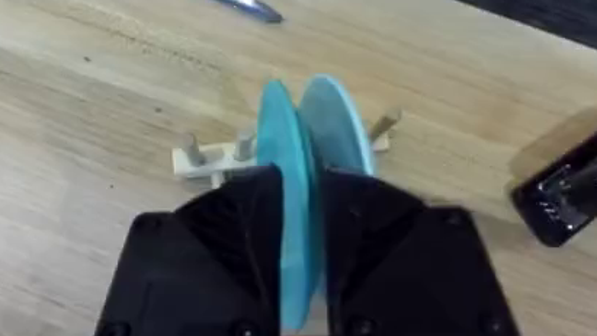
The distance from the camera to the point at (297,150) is 21.5 centimetres.
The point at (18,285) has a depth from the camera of 29.5 centimetres.
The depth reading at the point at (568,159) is 32.7 centimetres.
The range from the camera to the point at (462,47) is 34.7 centimetres.
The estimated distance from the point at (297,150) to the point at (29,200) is 17.7 centimetres.
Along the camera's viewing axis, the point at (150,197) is 31.0 centimetres out.
